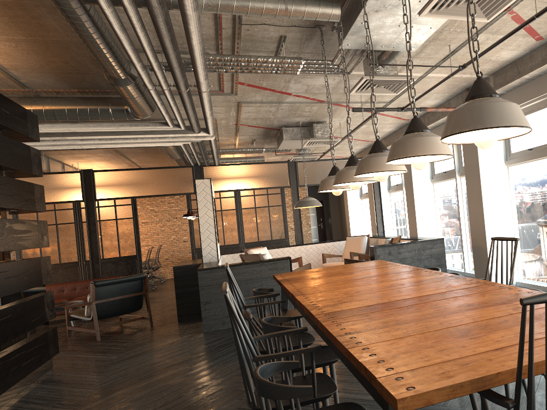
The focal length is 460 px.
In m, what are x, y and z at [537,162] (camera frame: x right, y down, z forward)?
(3.56, -0.60, 5.59)

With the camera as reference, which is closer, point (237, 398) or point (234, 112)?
point (237, 398)

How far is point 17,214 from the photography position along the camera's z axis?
1139cm

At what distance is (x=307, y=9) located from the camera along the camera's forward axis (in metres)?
3.51

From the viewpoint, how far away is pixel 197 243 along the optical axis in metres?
11.6

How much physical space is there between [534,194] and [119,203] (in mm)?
8957

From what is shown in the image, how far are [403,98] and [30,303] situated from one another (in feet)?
17.3

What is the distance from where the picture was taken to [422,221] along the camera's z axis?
354 inches

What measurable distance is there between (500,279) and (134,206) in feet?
27.2

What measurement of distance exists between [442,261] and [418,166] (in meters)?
4.93

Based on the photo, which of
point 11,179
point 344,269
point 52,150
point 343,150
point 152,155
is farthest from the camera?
point 343,150

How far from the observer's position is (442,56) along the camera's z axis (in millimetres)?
5120

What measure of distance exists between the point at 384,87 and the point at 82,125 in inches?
151

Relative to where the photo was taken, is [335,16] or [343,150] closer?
[335,16]

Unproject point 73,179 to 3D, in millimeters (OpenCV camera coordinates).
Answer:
(-3693, -485, 10492)

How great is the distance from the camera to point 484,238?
6.22m

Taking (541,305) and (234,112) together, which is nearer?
(541,305)

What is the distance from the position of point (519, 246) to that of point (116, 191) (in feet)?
26.2

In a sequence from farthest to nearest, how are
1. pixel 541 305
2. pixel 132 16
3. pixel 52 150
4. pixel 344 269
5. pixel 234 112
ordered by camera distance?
pixel 52 150 → pixel 234 112 → pixel 344 269 → pixel 132 16 → pixel 541 305

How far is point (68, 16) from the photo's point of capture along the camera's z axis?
3574mm

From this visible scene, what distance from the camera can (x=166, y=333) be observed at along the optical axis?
675 cm

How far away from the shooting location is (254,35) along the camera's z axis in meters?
4.60

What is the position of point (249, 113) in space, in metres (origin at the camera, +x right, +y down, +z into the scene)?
(-0.34, -1.45, 7.73)
